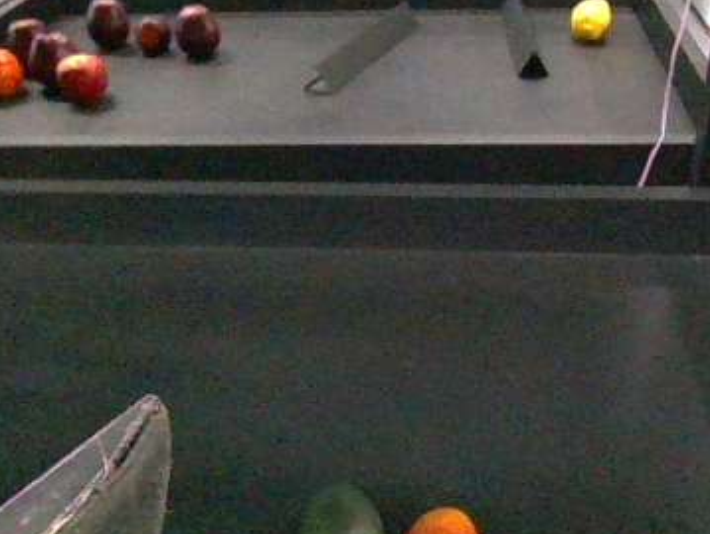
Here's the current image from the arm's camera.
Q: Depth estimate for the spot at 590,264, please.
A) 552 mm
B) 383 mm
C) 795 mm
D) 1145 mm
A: C)
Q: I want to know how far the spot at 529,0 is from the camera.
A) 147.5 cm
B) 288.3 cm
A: A)
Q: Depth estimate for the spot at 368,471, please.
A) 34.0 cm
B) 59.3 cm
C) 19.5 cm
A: B)
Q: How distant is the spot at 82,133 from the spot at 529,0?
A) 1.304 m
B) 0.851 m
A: B)
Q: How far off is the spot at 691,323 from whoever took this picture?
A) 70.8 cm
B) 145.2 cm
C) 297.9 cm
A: A)
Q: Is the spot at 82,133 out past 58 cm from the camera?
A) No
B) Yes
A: B)
